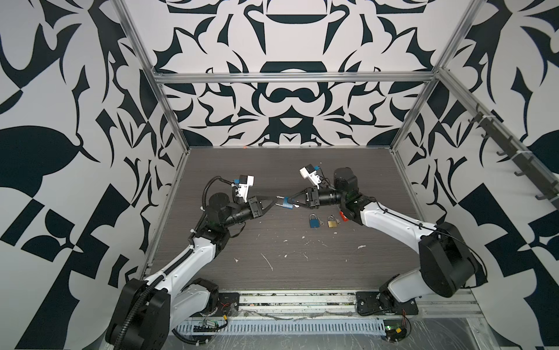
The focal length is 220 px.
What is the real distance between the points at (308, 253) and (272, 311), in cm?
23.7
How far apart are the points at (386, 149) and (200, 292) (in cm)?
115.5
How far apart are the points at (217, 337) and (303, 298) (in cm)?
30.3
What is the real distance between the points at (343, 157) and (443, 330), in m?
0.81
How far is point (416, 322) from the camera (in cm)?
72.7
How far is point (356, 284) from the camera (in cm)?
80.4
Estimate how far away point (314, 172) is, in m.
0.74
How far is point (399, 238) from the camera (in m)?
0.54
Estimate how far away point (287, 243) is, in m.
0.90
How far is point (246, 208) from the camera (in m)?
0.69
